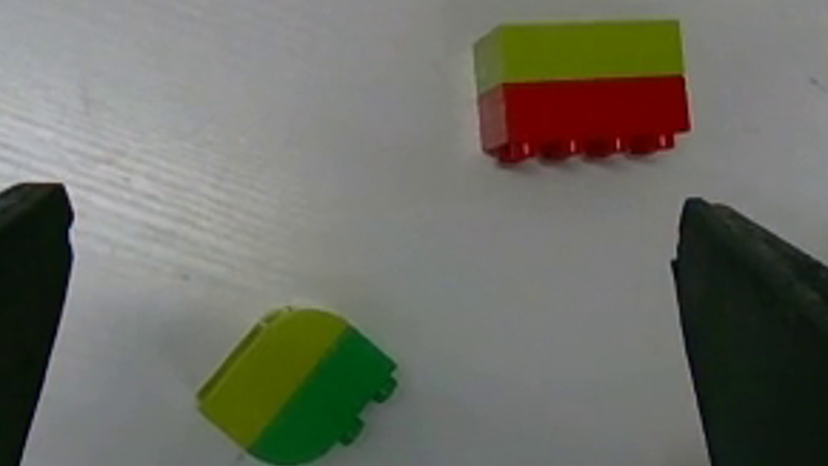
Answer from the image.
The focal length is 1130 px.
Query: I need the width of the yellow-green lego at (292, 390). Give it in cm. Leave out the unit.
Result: 4
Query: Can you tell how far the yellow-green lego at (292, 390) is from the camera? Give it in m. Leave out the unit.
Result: 0.33
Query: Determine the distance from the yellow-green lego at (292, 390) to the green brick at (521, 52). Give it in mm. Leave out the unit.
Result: 126
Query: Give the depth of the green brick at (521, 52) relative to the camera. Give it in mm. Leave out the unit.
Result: 361
